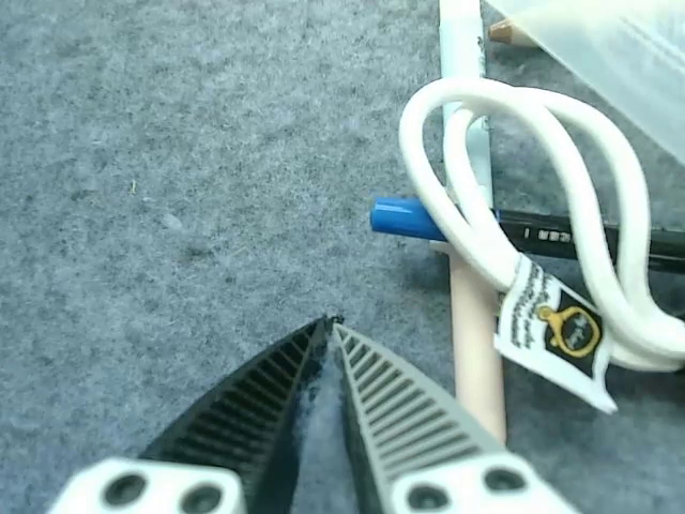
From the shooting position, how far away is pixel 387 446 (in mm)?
81

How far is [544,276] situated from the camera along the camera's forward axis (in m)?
0.110

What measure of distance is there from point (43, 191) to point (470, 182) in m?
0.138

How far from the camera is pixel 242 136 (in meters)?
0.151

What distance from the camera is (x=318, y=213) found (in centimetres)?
14.5

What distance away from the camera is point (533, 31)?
0.138m

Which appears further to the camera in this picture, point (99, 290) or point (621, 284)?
point (99, 290)

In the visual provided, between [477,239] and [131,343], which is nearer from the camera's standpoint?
[477,239]

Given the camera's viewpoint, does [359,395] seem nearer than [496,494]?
No

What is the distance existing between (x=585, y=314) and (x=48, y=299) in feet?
0.514

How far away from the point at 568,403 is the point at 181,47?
158mm

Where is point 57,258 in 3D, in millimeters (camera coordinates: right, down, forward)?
(-93, 1, 157)

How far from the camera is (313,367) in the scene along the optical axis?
0.109m

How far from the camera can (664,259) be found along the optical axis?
11.3 centimetres

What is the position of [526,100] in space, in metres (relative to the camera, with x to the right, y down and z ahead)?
(0.043, -0.037, 0.114)

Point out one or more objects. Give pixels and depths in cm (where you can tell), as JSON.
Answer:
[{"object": "cream-white pen", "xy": [476, 342], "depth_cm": 12.4}, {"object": "looped white cable", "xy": [579, 190]}, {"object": "blue cap", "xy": [412, 216], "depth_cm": 11.8}, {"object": "paper tag", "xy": [556, 326], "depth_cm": 10.8}]

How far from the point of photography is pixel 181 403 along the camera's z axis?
0.145m

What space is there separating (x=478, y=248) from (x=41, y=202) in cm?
14.1
